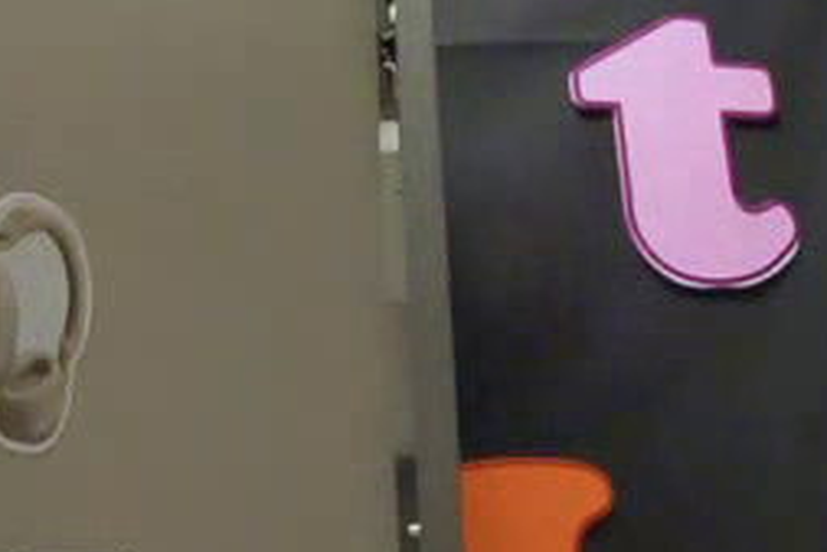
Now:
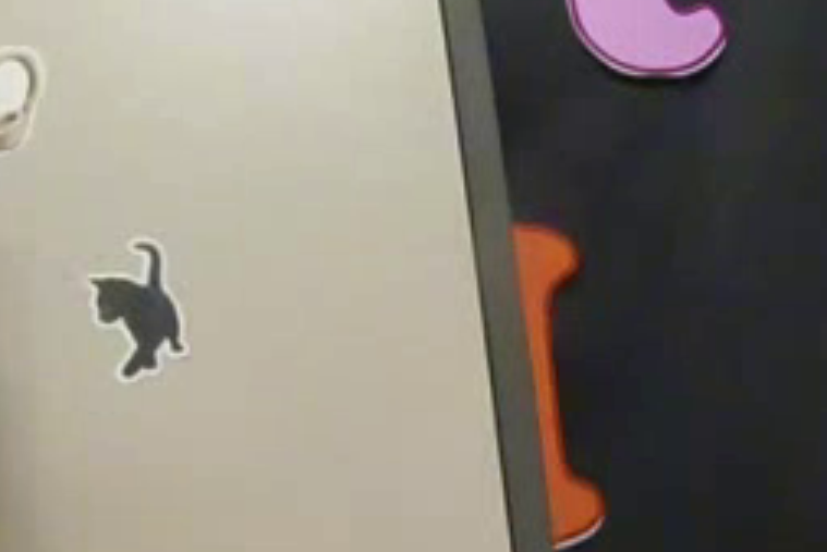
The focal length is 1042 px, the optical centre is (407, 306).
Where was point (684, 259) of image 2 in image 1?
[732, 498]
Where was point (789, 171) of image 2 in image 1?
out of view
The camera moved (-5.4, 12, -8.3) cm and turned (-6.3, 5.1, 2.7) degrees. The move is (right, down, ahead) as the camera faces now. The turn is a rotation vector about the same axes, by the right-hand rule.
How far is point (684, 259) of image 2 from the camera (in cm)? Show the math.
Match in image 1: (732, 498)
Lens distortion: too large to triangulate
Depth: about 89.6 cm
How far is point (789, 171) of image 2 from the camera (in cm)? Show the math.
Match in image 1: out of view, so can't triangulate
Depth: about 90.5 cm
